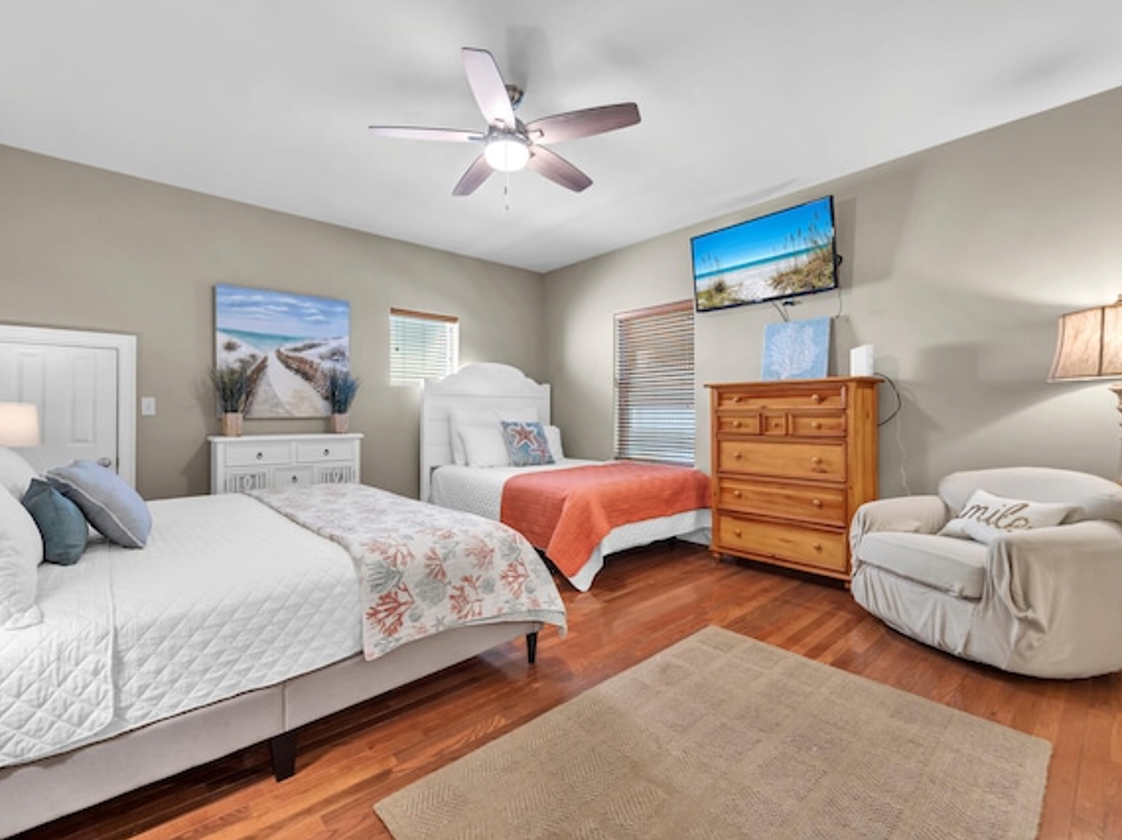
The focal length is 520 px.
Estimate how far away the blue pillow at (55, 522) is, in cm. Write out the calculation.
Edges: (41, 478), (74, 564)
Actual span ~ 29.5 cm
Span in the image = sqrt((74 - 41)**2 + (564 - 478)**2) = 92 px
Depth = focal length * actual span / span in the image = 520 * 29.5 / 92 = 166.7 cm
